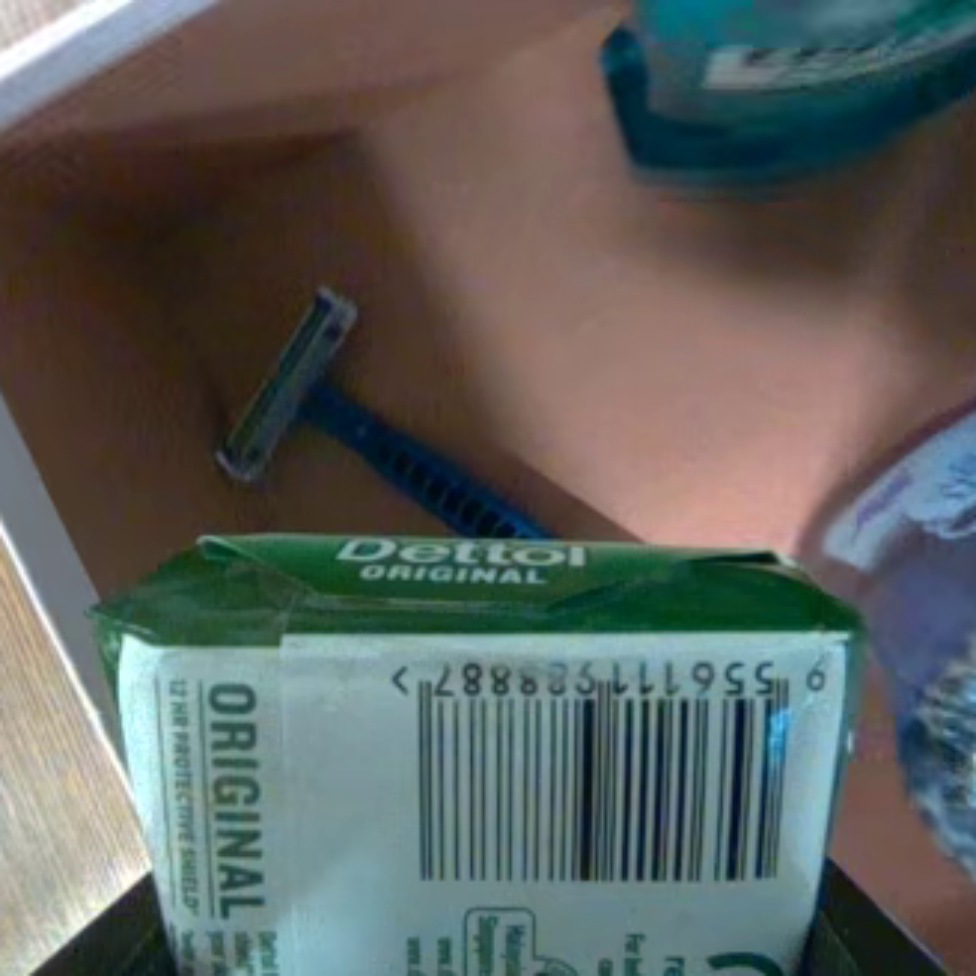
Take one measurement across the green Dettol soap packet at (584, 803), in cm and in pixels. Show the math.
Real span ~ 4.9 cm
Edges: (138, 803), (831, 803)
Apparent span = 831 - 138 = 693 px
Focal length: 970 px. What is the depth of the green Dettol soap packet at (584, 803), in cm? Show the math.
Depth = focal length * real span / apparent span = 970 * 4.9 / 693 = 6.9 cm
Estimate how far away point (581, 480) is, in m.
0.214
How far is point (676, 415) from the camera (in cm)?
20.8
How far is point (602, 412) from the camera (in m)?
0.210
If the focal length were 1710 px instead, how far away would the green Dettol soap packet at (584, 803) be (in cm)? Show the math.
Depth = focal length * real span / apparent span = 1710 * 4.9 / 693 = 12.1 cm
